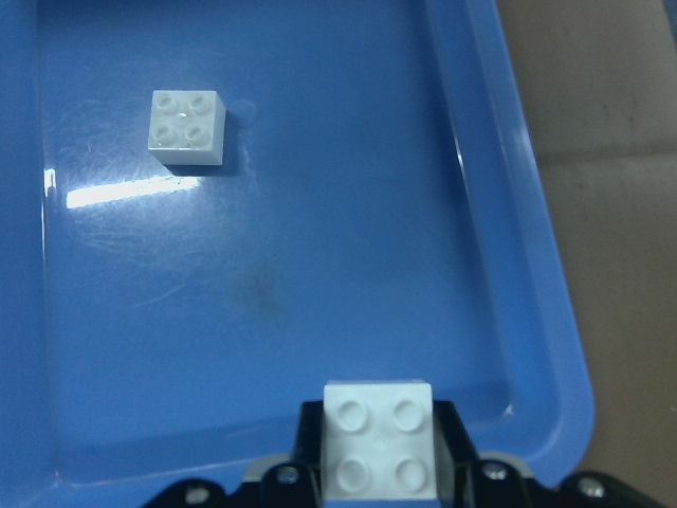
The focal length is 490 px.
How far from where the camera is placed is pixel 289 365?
235mm

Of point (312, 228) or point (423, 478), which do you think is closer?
point (423, 478)

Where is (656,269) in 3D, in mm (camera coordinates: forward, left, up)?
(241, -155, -7)

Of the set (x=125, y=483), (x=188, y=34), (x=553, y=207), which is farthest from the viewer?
(x=188, y=34)

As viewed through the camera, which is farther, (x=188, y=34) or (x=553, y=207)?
(x=188, y=34)

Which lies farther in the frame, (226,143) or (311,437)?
(226,143)

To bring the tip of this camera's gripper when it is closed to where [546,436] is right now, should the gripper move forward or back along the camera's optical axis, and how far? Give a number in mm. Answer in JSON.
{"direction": "forward", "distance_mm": 41}

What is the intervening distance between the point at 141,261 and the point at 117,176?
48 millimetres

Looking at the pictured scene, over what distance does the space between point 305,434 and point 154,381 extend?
127 mm

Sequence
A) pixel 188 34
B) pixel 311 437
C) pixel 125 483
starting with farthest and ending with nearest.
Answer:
pixel 188 34
pixel 125 483
pixel 311 437

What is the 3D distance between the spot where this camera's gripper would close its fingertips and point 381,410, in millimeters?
21

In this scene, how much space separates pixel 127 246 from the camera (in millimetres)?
247

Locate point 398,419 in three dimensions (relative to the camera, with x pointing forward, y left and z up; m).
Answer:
(0.142, -0.017, -0.048)

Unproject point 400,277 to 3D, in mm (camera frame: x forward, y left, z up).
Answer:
(242, -29, -12)

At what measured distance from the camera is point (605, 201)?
248mm

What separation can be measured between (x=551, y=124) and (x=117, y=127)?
8.96 inches

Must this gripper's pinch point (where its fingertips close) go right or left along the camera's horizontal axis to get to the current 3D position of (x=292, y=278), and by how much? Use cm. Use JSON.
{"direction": "left", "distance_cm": 3.6}

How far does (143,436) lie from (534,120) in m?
0.250

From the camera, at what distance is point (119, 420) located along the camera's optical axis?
0.758 feet

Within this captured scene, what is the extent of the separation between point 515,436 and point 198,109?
0.209 m

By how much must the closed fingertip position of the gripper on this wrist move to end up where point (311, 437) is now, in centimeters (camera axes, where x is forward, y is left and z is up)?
(-2.7, 2.0, 0.8)

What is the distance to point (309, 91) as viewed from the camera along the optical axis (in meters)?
0.261

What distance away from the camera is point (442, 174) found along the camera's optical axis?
0.824ft

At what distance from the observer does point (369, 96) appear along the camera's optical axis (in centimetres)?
26.0

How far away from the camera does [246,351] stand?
23.6 centimetres

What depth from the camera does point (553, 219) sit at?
9.71 inches

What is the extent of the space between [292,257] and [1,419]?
145 mm
